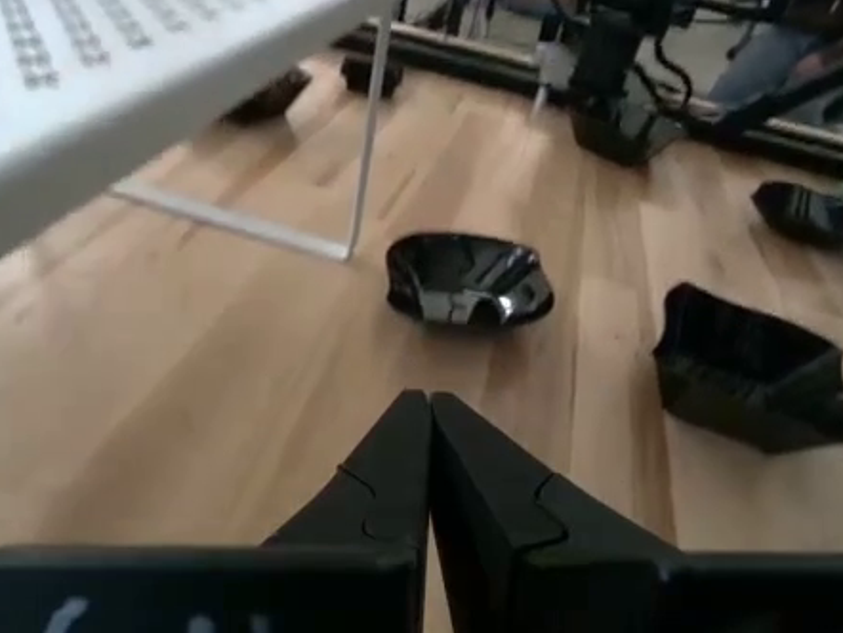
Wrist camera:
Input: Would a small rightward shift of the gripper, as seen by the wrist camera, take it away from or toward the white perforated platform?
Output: Away from
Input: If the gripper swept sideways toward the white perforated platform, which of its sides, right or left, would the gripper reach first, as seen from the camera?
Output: Right
